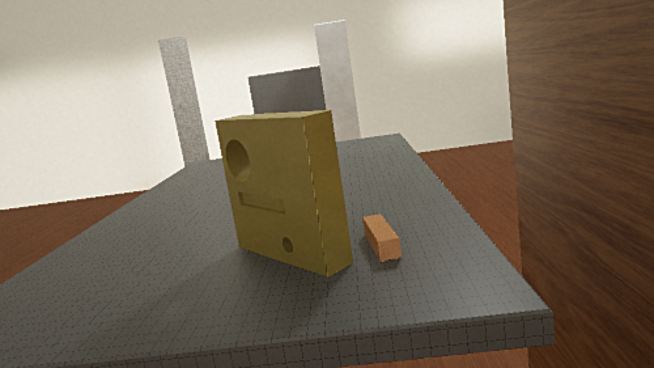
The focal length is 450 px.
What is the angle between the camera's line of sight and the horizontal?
14 deg
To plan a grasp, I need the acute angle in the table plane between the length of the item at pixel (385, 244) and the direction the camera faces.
5 deg
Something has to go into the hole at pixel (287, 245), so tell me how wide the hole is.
0.7 inches
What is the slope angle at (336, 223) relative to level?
90 deg
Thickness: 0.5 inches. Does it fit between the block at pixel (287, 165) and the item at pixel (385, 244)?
yes
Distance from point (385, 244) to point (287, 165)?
4.9 inches
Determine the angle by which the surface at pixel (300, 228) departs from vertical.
0 deg
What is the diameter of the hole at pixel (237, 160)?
1.9 inches
